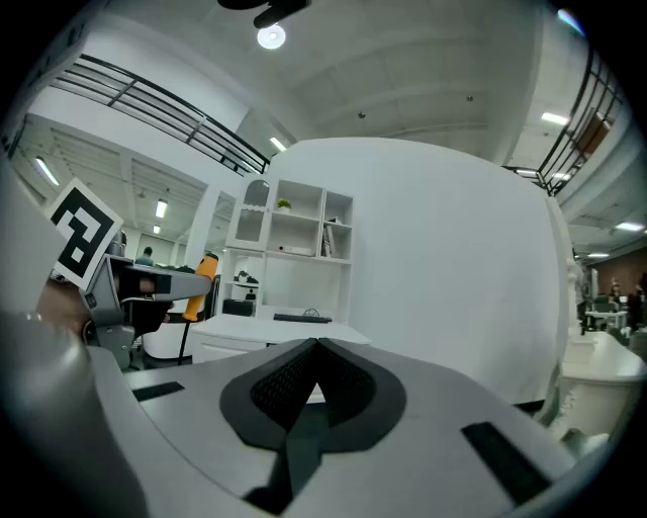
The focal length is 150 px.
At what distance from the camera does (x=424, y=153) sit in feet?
3.968

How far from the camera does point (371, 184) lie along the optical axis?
4.787 feet

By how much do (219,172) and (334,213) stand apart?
175.0 centimetres

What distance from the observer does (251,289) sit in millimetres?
1681

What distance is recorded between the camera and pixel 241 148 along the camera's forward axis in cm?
211.1

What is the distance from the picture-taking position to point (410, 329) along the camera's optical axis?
106.6cm

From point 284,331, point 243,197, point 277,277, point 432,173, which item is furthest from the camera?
point 277,277

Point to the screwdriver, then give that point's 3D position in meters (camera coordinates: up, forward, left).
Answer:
(204, 268), at (-0.006, 0.175, 0.156)

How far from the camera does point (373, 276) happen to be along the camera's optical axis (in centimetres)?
131.7

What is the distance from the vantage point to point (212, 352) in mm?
581

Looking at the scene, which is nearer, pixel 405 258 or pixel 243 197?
pixel 243 197

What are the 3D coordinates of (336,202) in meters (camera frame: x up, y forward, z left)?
(0.567, 1.345, -0.139)

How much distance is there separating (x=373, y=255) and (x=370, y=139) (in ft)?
5.035

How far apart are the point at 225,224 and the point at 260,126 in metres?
2.575

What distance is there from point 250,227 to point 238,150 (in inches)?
85.33

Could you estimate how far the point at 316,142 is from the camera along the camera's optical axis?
2.036 metres

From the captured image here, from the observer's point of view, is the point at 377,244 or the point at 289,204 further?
the point at 377,244

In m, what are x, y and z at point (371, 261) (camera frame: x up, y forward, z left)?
(0.025, 1.346, -0.459)
